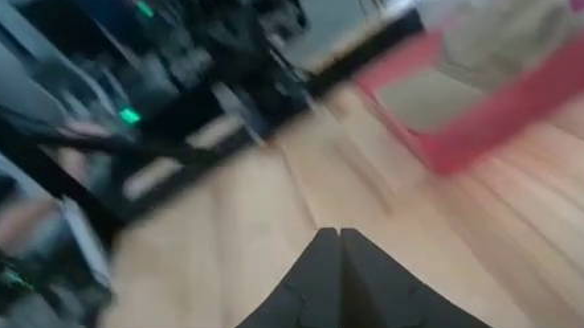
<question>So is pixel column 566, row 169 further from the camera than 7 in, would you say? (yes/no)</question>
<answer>yes</answer>
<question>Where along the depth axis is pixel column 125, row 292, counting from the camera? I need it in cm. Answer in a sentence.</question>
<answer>Seen from the camera, pixel column 125, row 292 lies at a depth of 61.6 cm.</answer>
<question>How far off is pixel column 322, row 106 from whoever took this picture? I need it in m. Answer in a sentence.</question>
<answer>The camera is separated from pixel column 322, row 106 by 0.710 m.</answer>
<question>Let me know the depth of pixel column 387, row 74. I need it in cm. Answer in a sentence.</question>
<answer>The depth of pixel column 387, row 74 is 53.6 cm.</answer>
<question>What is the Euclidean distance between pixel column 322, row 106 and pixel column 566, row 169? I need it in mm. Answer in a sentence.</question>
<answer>The distance separating pixel column 322, row 106 and pixel column 566, row 169 is roughly 403 mm.</answer>
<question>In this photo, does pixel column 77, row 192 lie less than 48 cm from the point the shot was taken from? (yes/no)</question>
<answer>no</answer>
